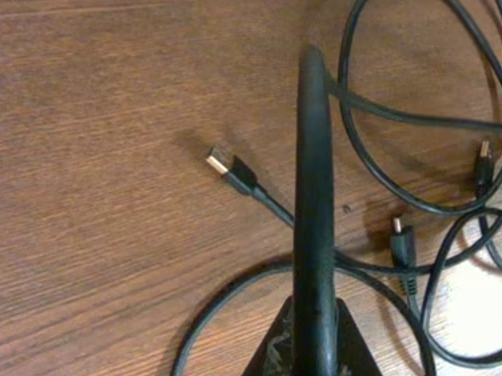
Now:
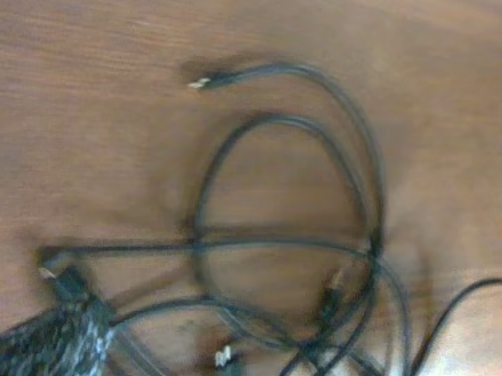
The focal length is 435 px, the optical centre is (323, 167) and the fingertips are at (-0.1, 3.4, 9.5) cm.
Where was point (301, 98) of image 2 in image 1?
out of view
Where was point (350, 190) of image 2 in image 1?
[481, 51]
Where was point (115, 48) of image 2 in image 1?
out of view
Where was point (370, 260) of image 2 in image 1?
out of view
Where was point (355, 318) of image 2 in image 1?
out of view
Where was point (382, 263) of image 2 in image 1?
out of view
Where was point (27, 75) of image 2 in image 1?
out of view
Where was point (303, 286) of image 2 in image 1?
[453, 158]
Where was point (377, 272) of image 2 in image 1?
out of view
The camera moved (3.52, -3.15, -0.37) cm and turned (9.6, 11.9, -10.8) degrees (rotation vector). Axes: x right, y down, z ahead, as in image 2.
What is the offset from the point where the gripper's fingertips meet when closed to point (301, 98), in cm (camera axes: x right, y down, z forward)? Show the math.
Same point in image 1: out of view, so can't triangulate
Depth by eye ~ 32.8 cm
Right of the camera = (x - centre x) * depth / focal length = (301 - 323) * 32.8 / 435 = -1.7 cm
Down from the camera = (y - centre y) * depth / focal length = (98 - 167) * 32.8 / 435 = -5.2 cm
From the fingertips = (right, down, depth) - fingertips = (-1.7, -5.2, 32.8) - (-0.1, 3.4, 9.5) = (-1.6, -8.6, 23.3) cm
Would the fingertips close on that exact spot? no
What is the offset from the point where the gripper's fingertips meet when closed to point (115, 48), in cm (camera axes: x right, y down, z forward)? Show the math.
Same point in image 1: out of view, so can't triangulate
Depth by eye ~ 25.6 cm
Right of the camera = (x - centre x) * depth / focal length = (115 - 323) * 25.6 / 435 = -12.2 cm
Down from the camera = (y - centre y) * depth / focal length = (48 - 167) * 25.6 / 435 = -7.0 cm
From the fingertips = (right, down, depth) - fingertips = (-12.2, -7.0, 25.6) - (-0.1, 3.4, 9.5) = (-12.1, -10.4, 16.1) cm
Would the fingertips close on that exact spot? no
